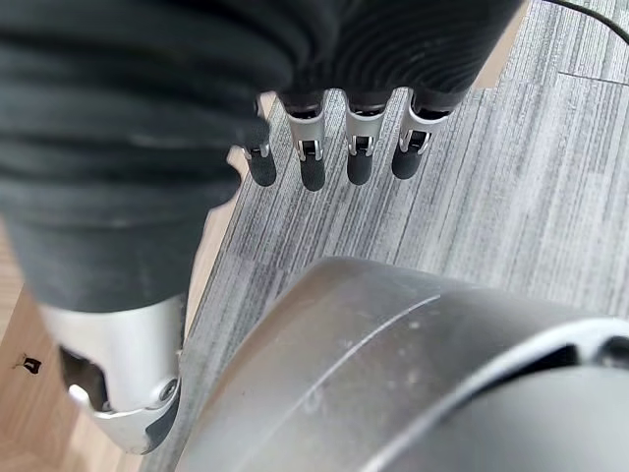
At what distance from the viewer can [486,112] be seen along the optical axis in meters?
0.568

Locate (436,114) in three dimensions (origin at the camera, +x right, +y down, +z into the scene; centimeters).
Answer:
(5.1, -5.1, 11.7)

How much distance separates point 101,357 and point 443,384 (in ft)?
0.278

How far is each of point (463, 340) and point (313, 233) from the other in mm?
506

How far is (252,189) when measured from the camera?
641mm

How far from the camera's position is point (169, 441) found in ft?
1.906

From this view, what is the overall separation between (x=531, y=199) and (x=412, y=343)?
565 mm

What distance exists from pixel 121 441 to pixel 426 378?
0.092 meters

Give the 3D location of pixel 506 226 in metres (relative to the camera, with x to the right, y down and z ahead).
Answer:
(0.350, -0.039, 0.528)

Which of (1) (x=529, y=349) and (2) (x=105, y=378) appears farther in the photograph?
(1) (x=529, y=349)

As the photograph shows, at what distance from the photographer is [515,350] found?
8.8 cm

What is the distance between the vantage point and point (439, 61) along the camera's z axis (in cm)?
7.2

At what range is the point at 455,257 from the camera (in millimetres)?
537

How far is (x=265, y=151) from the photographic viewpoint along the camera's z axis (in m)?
0.162

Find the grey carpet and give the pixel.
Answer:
(531, 166)

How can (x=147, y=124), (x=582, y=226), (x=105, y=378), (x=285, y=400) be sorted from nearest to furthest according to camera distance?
(x=147, y=124) → (x=105, y=378) → (x=285, y=400) → (x=582, y=226)

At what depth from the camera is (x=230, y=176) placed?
2.57 inches

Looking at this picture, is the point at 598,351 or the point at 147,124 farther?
the point at 598,351
